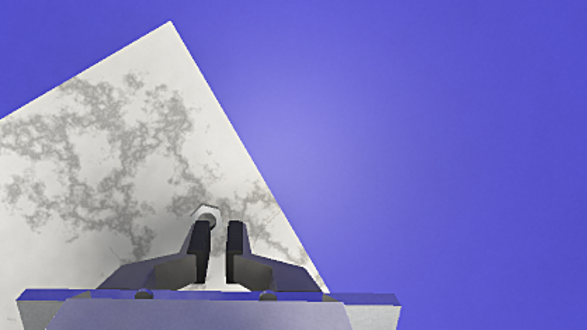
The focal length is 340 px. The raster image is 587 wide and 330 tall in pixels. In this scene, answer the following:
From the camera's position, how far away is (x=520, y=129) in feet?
0.75

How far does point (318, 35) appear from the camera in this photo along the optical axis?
0.19 m

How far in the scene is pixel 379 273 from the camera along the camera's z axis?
0.21 m

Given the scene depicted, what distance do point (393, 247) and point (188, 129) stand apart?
0.14m

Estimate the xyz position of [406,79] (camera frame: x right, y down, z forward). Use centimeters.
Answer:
(6.1, -4.8, 20.9)

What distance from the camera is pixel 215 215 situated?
0.573ft

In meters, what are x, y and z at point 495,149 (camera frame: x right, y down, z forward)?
(0.116, -0.008, 0.226)

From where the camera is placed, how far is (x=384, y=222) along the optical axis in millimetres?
210

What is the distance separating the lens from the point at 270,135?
0.622ft

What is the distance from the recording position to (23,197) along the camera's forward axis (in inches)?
6.13

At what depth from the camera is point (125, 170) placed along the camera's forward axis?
0.17 metres

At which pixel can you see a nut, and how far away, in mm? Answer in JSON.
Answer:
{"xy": [214, 212], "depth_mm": 174}

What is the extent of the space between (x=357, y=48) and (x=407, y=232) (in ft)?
0.36
